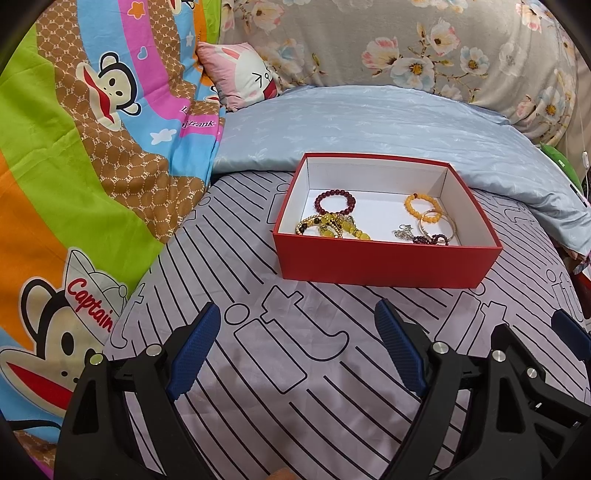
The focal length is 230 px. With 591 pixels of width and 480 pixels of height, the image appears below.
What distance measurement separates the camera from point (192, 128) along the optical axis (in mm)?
482

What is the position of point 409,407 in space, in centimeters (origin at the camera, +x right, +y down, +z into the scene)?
(9.3, 13.8, 13.2)

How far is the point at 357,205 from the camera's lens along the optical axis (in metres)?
0.32

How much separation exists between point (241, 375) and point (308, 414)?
0.07 metres

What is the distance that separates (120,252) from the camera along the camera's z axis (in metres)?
0.24

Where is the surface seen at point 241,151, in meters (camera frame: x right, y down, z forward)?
(-0.110, -0.181, 0.430)

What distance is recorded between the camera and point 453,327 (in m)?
0.17

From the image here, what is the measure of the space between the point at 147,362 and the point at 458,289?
274 mm

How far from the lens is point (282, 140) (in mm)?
445

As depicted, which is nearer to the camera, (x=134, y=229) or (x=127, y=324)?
(x=127, y=324)

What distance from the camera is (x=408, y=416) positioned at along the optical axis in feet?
0.41

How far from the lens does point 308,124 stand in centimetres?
51.9

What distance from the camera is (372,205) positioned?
320mm

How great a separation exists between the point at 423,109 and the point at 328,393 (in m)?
0.91

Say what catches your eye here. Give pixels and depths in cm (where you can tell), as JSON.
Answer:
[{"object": "gold bangle", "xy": [440, 225]}, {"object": "open red box", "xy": [384, 264], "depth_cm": 19.5}, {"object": "orange bead bracelet", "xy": [423, 208]}, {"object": "maroon bead bracelet", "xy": [335, 202]}, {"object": "pale blue quilt", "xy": [369, 126], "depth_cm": 49.3}]

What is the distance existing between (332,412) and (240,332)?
11.3cm

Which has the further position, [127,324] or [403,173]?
[403,173]

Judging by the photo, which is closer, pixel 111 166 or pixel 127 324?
pixel 127 324
